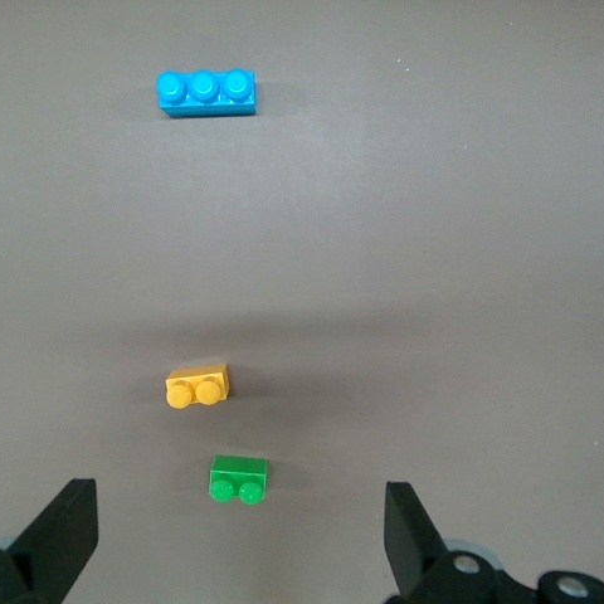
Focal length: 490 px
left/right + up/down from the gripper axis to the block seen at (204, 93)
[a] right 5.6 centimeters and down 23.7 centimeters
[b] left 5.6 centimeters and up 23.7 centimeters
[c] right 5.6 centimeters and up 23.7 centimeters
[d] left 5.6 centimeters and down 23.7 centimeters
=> b
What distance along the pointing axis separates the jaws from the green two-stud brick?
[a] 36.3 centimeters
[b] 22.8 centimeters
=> a
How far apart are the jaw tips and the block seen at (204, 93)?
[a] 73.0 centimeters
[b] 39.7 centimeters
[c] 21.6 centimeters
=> b
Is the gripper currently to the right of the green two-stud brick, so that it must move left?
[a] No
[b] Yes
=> b
